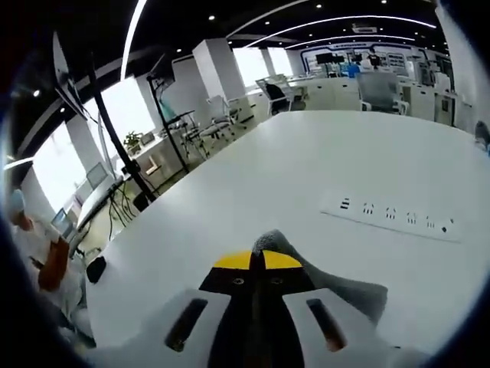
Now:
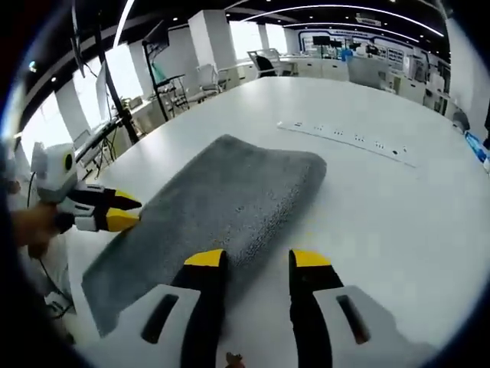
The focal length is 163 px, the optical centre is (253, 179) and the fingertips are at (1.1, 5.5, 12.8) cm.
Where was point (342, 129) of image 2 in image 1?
[392, 205]
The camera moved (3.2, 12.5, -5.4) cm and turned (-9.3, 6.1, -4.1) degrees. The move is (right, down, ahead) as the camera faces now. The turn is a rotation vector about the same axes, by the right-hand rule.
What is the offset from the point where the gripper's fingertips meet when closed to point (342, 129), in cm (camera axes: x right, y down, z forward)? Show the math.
In image 1: (392, 205)
Lens distortion: too large to triangulate
Depth by eye ≈ 27.5 cm
Right of the camera ≈ 17.6 cm
Down from the camera ≈ -9.8 cm
Offset = (right, down, depth) - fingertips = (17.6, -9.8, 27.5) - (1.1, 5.5, 12.8) = (16.5, -15.3, 14.7) cm
Between the fingers? no
